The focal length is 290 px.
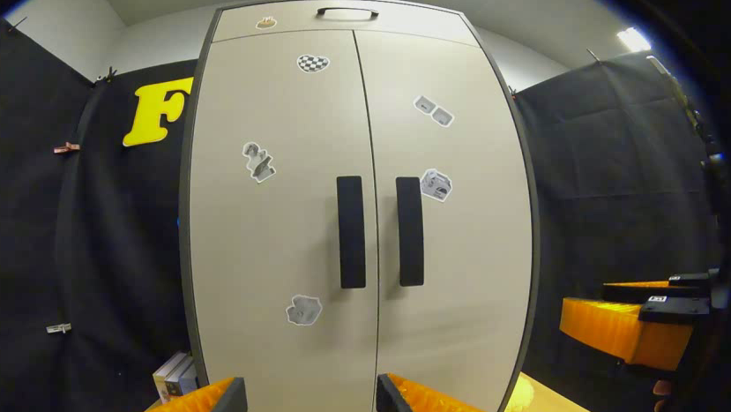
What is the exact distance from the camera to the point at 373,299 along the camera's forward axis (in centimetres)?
34.7

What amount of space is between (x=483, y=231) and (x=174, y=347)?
1005mm

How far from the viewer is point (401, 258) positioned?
0.327 m

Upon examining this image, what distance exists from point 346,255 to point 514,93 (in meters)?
1.421

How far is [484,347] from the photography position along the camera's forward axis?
1.178 feet

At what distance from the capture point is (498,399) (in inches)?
14.01

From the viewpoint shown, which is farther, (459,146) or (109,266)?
(109,266)

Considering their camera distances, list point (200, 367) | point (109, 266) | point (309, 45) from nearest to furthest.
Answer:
point (200, 367)
point (309, 45)
point (109, 266)

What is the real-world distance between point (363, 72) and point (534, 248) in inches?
15.47

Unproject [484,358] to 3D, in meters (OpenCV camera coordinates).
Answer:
(0.202, 0.255, 0.355)

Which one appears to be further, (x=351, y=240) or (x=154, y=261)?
(x=154, y=261)

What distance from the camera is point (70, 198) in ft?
1.934

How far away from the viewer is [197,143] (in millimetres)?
346

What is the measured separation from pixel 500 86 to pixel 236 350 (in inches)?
25.19

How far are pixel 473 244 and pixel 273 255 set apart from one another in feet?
0.892

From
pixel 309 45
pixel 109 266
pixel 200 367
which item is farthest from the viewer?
pixel 109 266

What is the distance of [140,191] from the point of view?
0.743 m

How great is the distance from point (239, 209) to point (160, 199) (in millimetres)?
672

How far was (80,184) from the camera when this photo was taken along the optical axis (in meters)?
0.630

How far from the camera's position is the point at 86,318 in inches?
21.34

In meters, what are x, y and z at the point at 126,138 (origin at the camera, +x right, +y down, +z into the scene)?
(-0.845, -0.334, 0.740)

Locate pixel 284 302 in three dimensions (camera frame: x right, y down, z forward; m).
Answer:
(-0.103, 0.140, 0.332)
